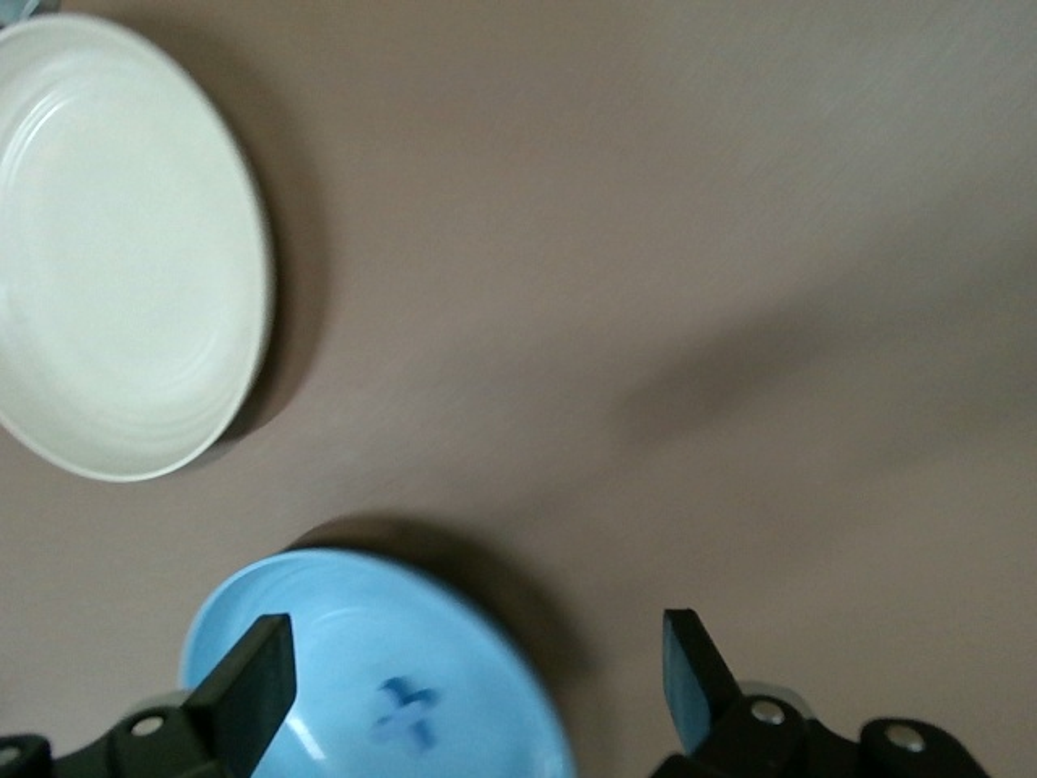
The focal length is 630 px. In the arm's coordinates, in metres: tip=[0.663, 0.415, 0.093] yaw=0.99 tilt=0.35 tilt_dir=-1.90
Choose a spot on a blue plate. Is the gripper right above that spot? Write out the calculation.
Blue plate: at (308, 649)
Where the gripper would land: (574, 492)
Offset right in the image ~ -0.130 m
Offset up in the image ~ -0.093 m
Image right, in the arm's axes = (cos(yaw), sin(yaw)) = (cos(0.99), sin(0.99)) = (0.549, 0.836)
Image up, in the arm's axes = (-sin(yaw), cos(yaw)) = (-0.836, 0.549)
Move = offset right * image right + offset up * image up = -0.130 * (0.549, 0.836) + (-0.093) * (-0.836, 0.549) = (0.006, -0.160) m
Goal = tip + move = (0.663, 0.415) + (0.006, -0.160) = (0.669, 0.255) m
Distance to move = sqrt(0.006**2 + (-0.160)**2) = 0.160 m
Lined up (within 0.02 m)? 0.160 >= 0.02, so no
